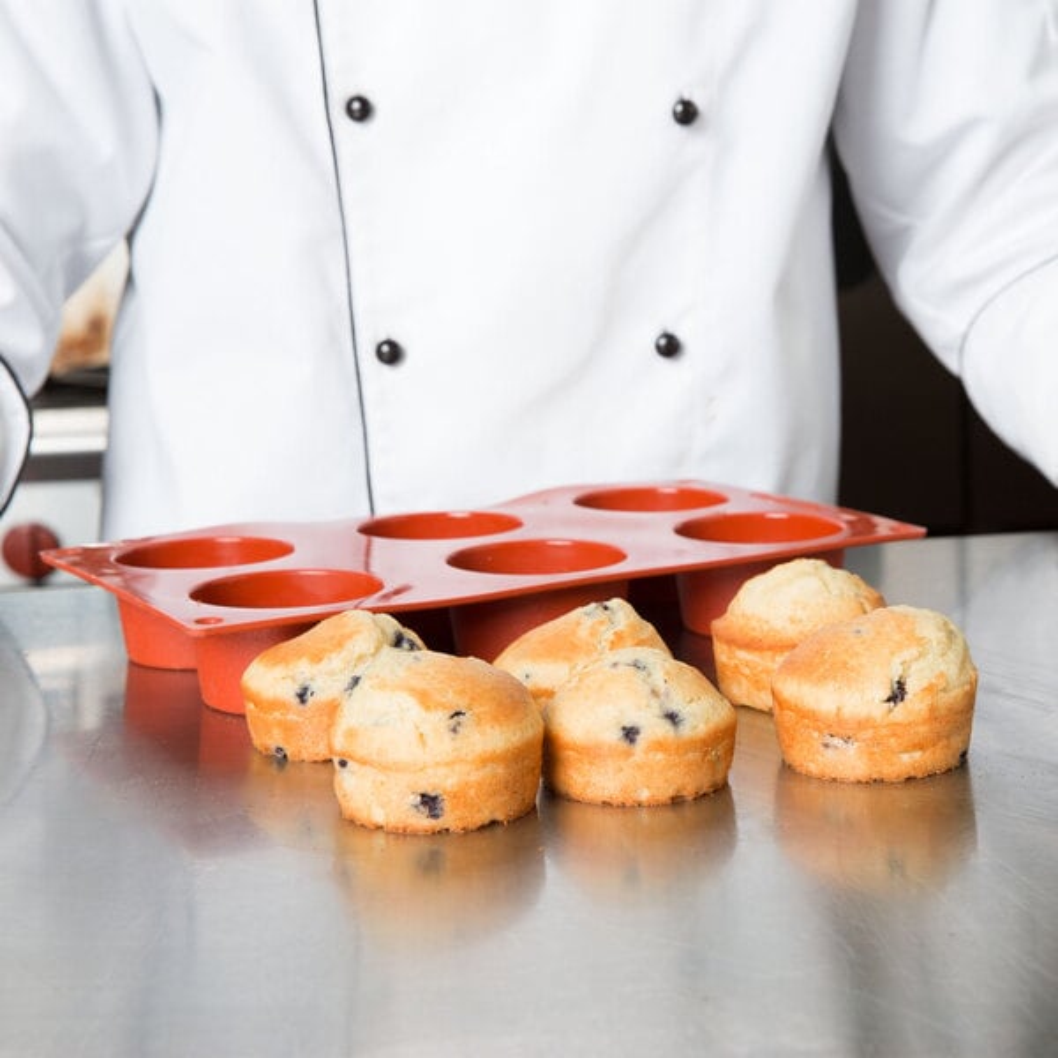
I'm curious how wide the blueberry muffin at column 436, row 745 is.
65 millimetres

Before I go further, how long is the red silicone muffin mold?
336 millimetres

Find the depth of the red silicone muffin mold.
993 millimetres

